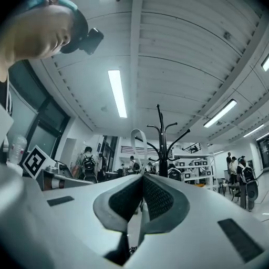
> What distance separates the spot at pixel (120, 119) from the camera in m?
Approx. 2.74 m.
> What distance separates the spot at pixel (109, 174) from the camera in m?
Approx. 3.92 m.
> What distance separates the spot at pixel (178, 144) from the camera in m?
Approx. 3.81 m.
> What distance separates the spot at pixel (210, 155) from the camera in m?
Approx. 2.29 m.
